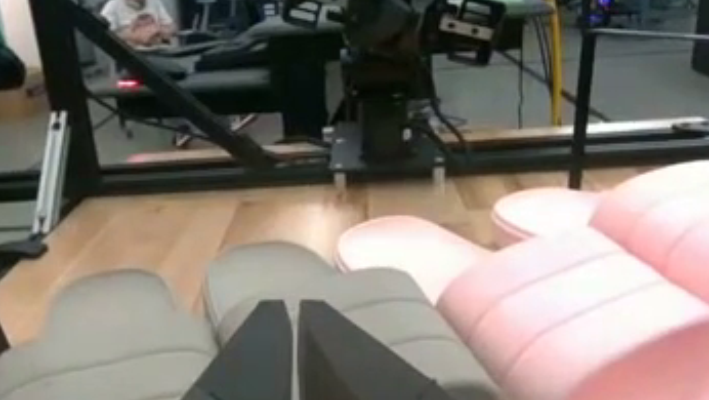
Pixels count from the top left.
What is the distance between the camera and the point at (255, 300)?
About 0.359 metres.
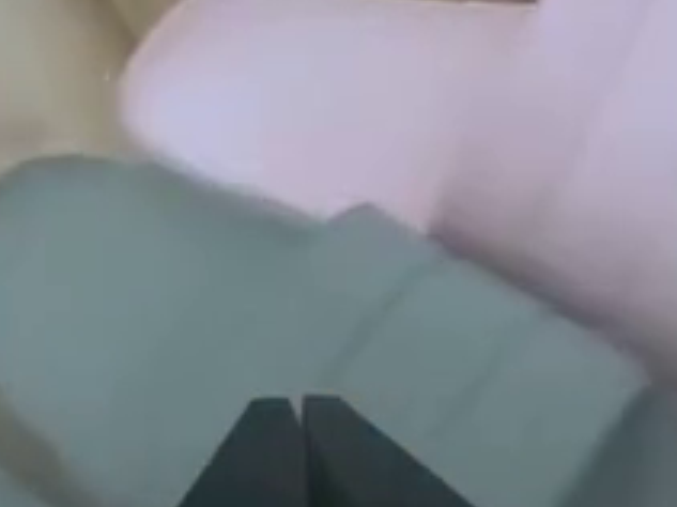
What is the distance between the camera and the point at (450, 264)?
About 0.226 metres.
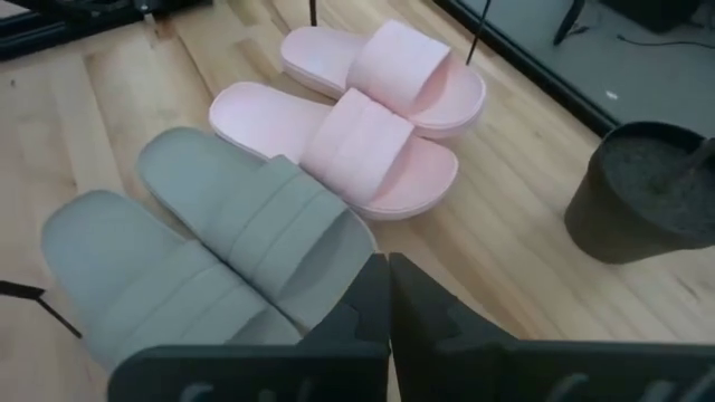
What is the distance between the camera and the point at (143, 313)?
About 0.234 metres.
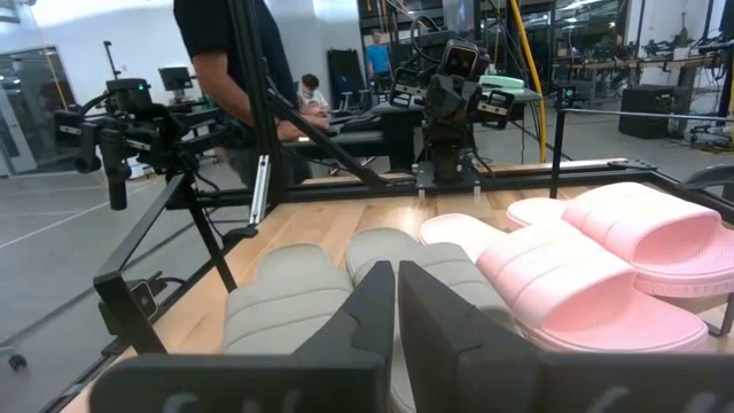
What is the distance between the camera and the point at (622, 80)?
About 4.932 metres.
